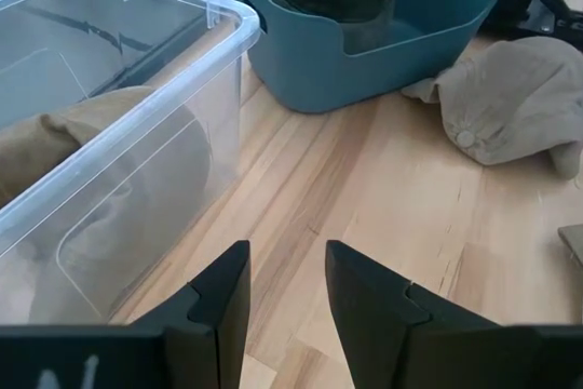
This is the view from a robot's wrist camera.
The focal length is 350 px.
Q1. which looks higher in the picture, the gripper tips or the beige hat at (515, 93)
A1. The beige hat at (515, 93).

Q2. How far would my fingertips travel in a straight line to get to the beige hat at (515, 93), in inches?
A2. ~14.1 inches.

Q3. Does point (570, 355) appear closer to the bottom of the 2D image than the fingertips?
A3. Yes.

